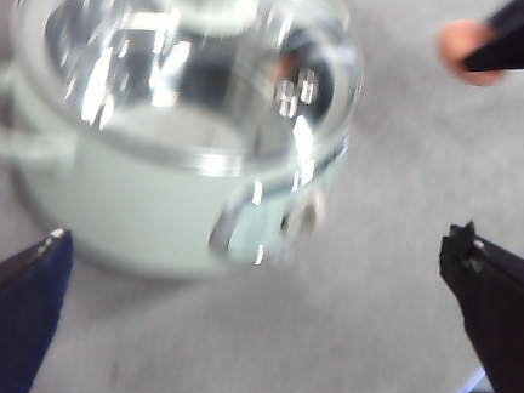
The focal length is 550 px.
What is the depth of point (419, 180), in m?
0.549
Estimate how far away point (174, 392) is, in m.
0.354
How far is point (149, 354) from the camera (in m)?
0.366
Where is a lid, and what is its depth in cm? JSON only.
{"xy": [193, 80], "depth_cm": 47.9}
